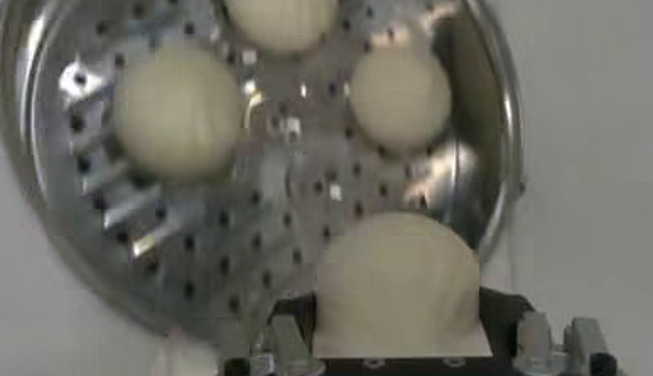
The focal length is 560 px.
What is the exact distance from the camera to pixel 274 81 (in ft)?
1.254

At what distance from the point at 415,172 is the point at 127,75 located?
0.199 m

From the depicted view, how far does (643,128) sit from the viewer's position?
1.509 ft

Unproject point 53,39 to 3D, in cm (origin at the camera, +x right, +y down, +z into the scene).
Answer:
(-15.7, -8.6, 33.4)

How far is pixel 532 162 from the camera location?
0.582 m

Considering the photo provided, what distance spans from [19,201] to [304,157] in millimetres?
236

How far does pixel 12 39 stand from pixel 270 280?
0.190 metres

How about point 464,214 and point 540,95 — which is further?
point 540,95

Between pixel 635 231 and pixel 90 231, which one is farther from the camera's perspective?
pixel 635 231

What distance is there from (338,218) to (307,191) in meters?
0.028

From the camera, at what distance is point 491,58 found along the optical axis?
0.375 meters

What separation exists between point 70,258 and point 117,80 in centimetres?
10.9

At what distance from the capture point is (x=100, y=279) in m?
0.312

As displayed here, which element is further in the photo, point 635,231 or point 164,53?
point 635,231

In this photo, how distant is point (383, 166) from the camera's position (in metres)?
0.397

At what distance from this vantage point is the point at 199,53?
33.8cm

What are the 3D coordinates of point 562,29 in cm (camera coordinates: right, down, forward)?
(24.8, -16.6, 55.9)

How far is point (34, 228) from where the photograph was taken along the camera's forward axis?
45.0 centimetres

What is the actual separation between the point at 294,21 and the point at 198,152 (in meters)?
0.111

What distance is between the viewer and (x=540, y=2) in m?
0.592

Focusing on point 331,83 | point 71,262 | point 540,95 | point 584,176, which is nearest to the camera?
point 71,262

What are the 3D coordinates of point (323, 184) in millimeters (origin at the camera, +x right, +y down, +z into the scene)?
(-2, -2, 380)

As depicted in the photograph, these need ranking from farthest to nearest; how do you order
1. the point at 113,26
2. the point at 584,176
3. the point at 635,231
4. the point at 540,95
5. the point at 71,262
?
the point at 540,95
the point at 584,176
the point at 635,231
the point at 113,26
the point at 71,262
